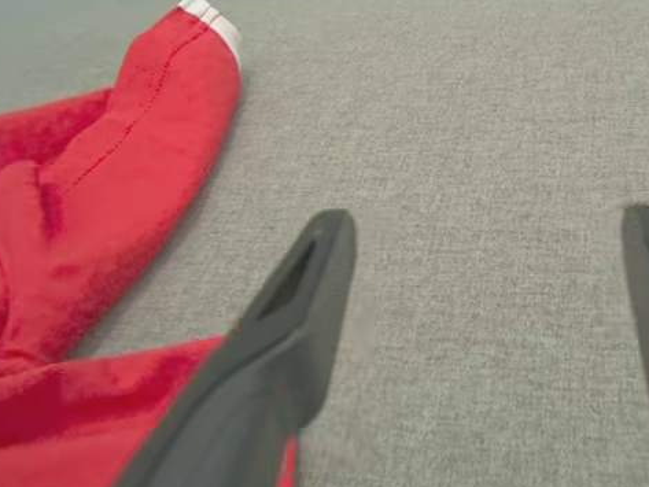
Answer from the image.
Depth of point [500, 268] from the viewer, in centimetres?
The camera is 21.1 cm from point [500, 268].
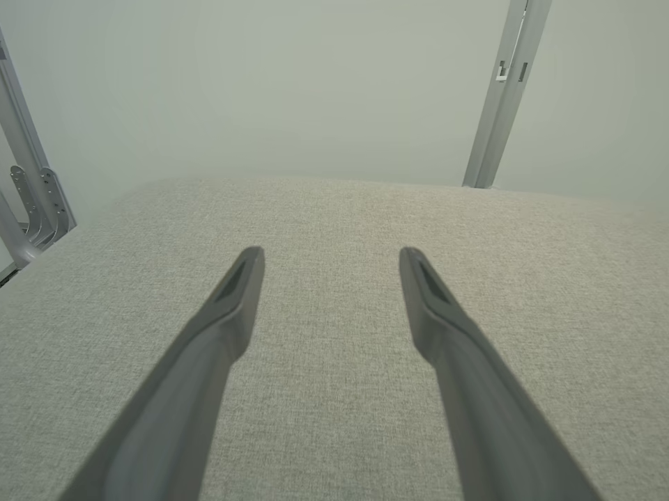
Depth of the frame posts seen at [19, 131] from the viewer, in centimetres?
The camera is 69.7 cm from the frame posts seen at [19, 131].
